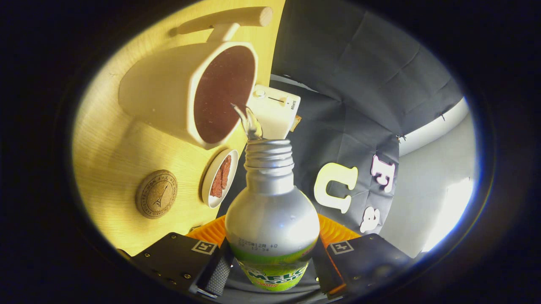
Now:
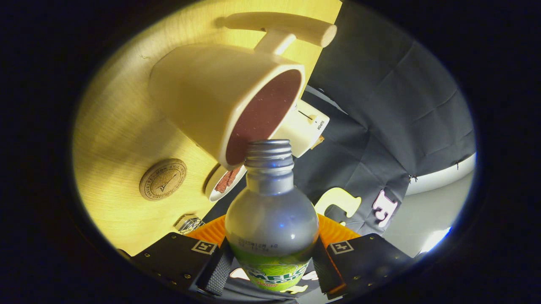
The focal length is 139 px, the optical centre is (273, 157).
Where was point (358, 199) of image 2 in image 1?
[354, 169]
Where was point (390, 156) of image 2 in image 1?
[371, 121]
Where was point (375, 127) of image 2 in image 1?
[348, 98]
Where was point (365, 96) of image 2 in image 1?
[330, 71]
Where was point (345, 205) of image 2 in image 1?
[343, 178]
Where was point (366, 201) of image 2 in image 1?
[362, 169]
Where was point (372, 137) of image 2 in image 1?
[348, 107]
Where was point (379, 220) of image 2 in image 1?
[383, 185]
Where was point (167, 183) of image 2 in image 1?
[161, 197]
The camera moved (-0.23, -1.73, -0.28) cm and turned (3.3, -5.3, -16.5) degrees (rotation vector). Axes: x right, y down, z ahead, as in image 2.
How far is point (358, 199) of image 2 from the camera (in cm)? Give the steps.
Match in image 1: (354, 169)
Lens distortion: too large to triangulate
Estimated depth ~ 75.0 cm
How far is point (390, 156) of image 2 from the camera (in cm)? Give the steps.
Match in image 1: (371, 121)
Lens distortion: too large to triangulate
Estimated depth ~ 90.0 cm
